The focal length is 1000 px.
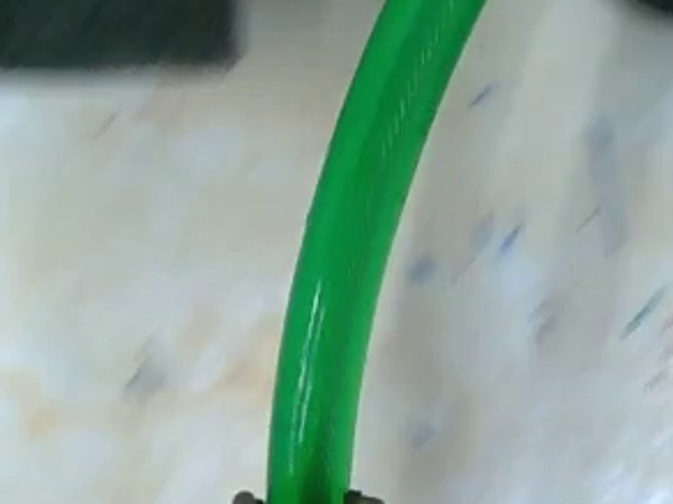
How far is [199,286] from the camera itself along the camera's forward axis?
0.209m

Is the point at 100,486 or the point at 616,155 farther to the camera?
the point at 100,486

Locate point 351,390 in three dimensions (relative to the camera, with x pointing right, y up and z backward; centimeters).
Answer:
(0.2, -1.9, -13.2)

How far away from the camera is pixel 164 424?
213mm

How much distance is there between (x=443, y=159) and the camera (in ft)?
0.652

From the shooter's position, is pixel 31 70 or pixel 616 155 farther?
pixel 616 155

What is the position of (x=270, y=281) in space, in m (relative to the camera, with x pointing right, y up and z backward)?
(-0.013, -0.007, -0.206)

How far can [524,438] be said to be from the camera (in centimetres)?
20.2

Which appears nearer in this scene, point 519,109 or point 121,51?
point 121,51

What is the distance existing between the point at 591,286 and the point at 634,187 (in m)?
0.021

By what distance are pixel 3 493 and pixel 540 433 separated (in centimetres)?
12.0

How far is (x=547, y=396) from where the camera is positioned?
200 millimetres

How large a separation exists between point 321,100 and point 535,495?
0.301 ft

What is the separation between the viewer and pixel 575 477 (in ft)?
0.659

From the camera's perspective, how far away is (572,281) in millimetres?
197

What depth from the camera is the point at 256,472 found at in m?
0.211

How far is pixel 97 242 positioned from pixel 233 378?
4.0cm
